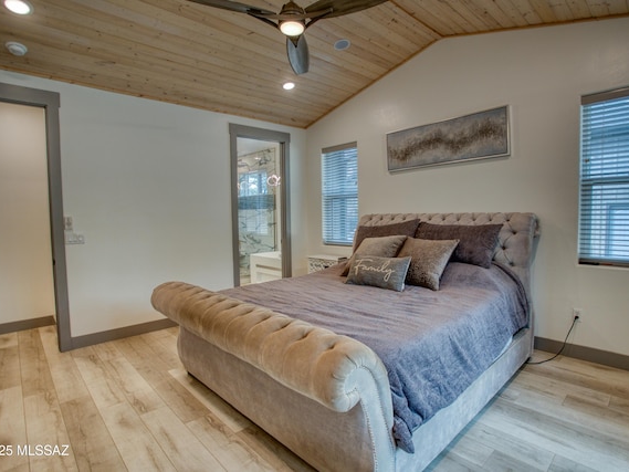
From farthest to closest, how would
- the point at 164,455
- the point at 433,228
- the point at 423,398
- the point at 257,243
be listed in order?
the point at 257,243 > the point at 433,228 > the point at 164,455 > the point at 423,398

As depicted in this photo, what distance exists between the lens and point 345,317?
2042 mm

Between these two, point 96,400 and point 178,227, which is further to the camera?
point 178,227

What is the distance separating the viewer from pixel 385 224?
373 cm

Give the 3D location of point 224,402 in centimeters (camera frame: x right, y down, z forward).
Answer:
(-61, 113, 240)

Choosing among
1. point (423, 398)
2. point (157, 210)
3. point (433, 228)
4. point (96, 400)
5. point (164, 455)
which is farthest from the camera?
point (157, 210)

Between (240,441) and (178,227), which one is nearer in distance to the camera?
(240,441)

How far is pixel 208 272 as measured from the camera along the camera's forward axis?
14.3 feet

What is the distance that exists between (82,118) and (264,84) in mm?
1834

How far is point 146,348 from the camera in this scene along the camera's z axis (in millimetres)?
3437

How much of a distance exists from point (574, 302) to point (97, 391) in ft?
12.5

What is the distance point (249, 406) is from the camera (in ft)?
6.71

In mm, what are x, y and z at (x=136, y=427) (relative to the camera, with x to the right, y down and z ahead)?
(-1074, 1157, 2153)

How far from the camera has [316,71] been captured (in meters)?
3.82

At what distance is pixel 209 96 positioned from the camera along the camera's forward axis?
13.1 feet

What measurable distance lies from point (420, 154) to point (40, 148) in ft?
14.3

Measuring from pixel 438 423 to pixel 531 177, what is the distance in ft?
7.75

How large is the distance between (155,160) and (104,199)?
658 mm

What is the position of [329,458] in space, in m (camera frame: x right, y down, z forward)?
(0.07, 1.00, 1.57)

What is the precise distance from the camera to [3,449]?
6.52 ft

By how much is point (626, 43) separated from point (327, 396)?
3.30 m

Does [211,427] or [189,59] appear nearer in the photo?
[211,427]

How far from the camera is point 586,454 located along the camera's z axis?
178 cm
